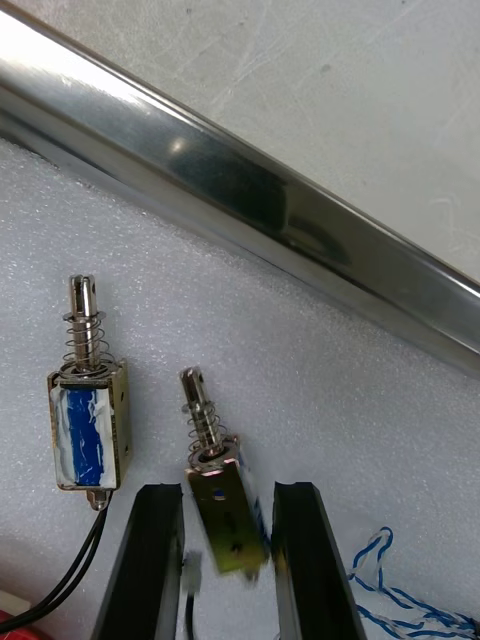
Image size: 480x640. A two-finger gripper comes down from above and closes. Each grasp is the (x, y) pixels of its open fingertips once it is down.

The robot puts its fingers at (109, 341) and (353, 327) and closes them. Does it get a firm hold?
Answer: No

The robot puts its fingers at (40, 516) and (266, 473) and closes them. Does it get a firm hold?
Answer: No

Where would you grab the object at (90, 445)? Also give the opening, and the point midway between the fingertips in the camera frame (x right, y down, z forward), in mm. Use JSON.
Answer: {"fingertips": [[13, 399], [171, 394]], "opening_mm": 40, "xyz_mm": [-35, 22, 100]}

